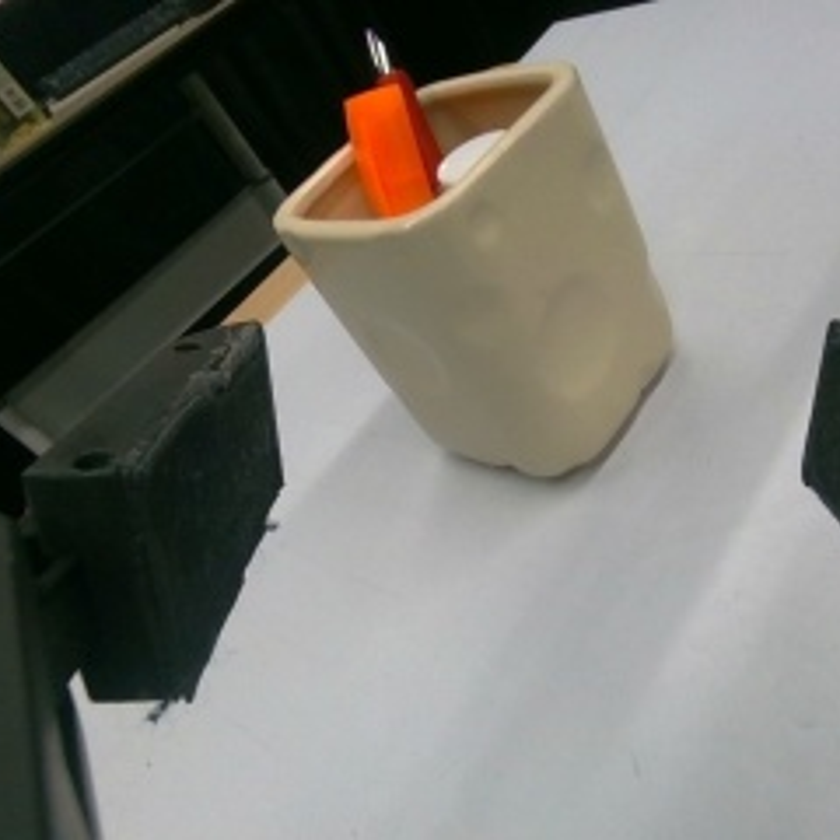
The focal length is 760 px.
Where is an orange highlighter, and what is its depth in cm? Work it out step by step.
Location: (393, 141)
Edges: (353, 134), (419, 112)
Size in pixels = √((419 - 353)² + (134 - 112)²) = 70 px
True size ≈ 2.2 cm
Distance = focal length × true size / size in pixels = 760 × 2.2 / 70 = 23.9 cm
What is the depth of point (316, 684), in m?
0.243
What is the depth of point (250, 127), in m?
2.020
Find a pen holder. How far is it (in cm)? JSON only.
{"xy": [491, 292], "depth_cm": 20.2}
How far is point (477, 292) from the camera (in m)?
0.200
